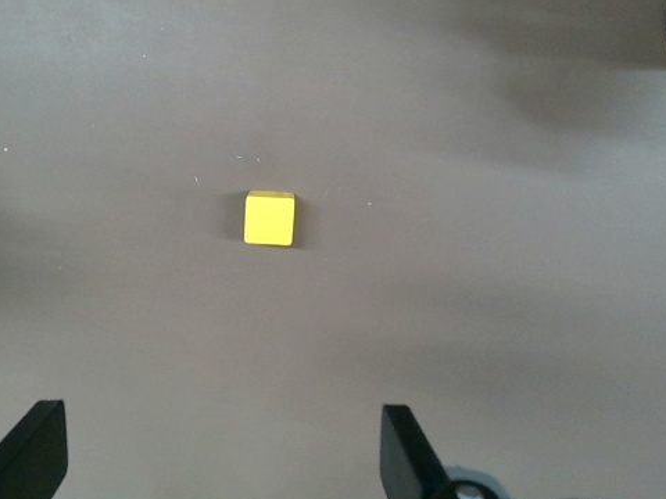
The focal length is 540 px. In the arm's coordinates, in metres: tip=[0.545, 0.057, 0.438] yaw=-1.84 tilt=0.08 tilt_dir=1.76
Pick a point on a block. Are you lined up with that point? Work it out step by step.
Block: at (269, 216)
Where the gripper would land: (277, 223)
Gap right in the picture ≈ -0.008 m
Gap up in the picture ≈ 0.006 m
Picture right, in the arm's axes = (cos(yaw), sin(yaw)) = (cos(-1.84), sin(-1.84)) = (-0.266, -0.964)
Picture up, in the arm's axes = (-sin(yaw), cos(yaw)) = (0.964, -0.266)
Move = gap right × picture right + gap up × picture up = -0.008 × (-0.266, -0.964) + 0.006 × (0.964, -0.266) = (0.008, 0.006) m
Target = tip + move = (0.545, 0.057) + (0.008, 0.006) = (0.553, 0.063) m
Length of the move = √(0.008² + 0.006²) = 0.010 m
Lined up (within 0.02 m)? 0.010 < 0.02, so yes
